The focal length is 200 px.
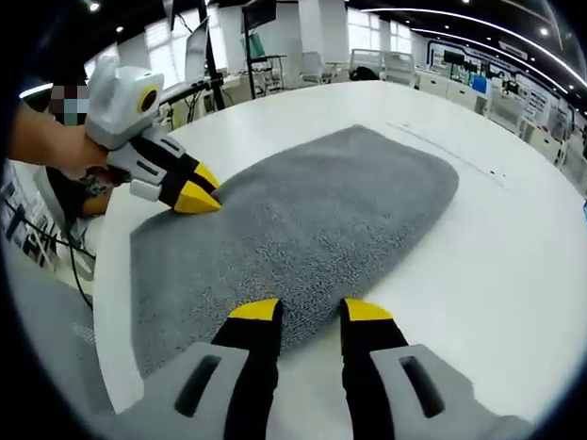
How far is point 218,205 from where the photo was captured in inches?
7.48

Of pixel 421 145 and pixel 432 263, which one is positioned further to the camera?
pixel 421 145

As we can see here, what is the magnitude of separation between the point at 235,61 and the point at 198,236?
437.7cm

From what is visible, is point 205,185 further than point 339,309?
Yes

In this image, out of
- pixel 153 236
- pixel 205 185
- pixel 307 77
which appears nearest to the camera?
pixel 153 236

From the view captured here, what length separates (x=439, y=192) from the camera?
165 mm

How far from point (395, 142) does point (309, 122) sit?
0.658 feet

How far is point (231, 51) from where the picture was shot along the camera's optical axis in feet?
9.16

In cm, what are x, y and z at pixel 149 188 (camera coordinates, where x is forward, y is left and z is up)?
(14.8, 13.4, 2.7)

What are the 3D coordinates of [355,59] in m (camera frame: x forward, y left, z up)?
(2.049, -0.850, 2.270)

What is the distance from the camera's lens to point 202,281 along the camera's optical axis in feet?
0.45

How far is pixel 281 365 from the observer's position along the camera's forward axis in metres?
0.11

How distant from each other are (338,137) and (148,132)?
0.25 meters

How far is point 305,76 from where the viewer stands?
8.574ft

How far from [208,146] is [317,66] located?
129.79 inches

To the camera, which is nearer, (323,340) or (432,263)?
(323,340)

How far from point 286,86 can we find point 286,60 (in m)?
1.25

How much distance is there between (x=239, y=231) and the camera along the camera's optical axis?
16.5 centimetres

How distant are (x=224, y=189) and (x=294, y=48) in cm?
464.7

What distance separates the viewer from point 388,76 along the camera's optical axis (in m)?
1.97

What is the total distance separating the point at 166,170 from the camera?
190mm

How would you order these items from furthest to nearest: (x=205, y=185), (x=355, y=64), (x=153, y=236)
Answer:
(x=355, y=64)
(x=205, y=185)
(x=153, y=236)

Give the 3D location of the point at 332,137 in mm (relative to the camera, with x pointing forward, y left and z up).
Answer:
(264, -54, 118)
